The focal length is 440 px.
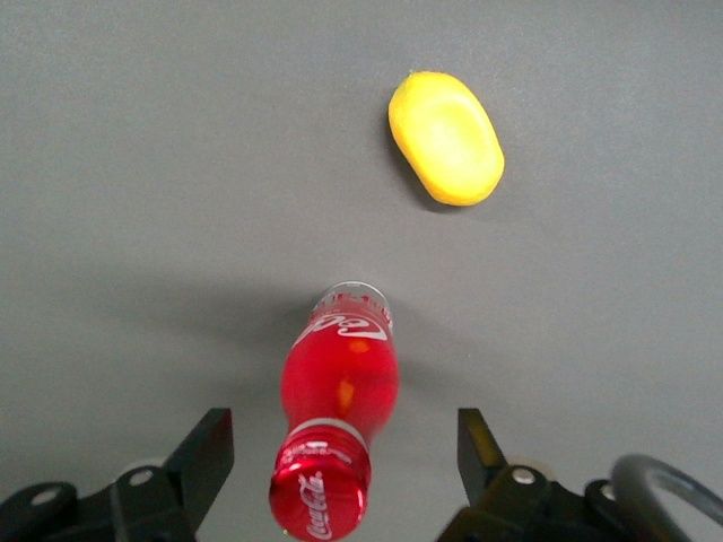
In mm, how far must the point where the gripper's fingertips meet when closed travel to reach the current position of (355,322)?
42

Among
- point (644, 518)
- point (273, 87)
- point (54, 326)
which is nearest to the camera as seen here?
point (644, 518)

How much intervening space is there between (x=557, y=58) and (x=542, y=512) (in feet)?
0.896

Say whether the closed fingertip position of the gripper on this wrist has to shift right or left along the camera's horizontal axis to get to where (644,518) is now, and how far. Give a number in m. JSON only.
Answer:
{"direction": "right", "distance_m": 0.064}

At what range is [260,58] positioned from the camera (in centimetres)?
26.9

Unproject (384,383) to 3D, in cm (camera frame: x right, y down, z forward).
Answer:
(0.6, 4.0, 15.4)

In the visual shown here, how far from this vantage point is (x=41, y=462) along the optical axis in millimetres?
307

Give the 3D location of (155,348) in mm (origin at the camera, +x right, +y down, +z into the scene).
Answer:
(-144, 52, 296)

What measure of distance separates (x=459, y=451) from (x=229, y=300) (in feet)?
0.662

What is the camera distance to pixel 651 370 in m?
0.306

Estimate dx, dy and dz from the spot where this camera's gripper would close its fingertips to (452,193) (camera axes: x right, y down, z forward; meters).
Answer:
(0.060, -0.099, 0.100)

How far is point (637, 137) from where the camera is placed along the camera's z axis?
280 millimetres

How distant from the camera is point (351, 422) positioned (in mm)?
128

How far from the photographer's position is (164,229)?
0.931 ft

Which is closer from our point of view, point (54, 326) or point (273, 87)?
point (273, 87)

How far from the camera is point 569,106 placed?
27.7 cm

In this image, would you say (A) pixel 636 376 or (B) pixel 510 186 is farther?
(A) pixel 636 376

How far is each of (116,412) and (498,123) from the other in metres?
0.325

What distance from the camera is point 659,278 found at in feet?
0.970

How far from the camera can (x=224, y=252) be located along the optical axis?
28.7 cm

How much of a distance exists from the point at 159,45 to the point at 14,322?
20.8 cm

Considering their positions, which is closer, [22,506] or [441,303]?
[22,506]

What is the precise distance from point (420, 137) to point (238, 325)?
0.170 m

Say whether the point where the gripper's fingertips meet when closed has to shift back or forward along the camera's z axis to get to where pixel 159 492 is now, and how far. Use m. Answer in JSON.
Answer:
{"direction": "back", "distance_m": 0.057}

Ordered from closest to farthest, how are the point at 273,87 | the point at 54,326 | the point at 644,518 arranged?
1. the point at 644,518
2. the point at 273,87
3. the point at 54,326

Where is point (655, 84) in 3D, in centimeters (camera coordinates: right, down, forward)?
(18.5, -12.0, 27.6)
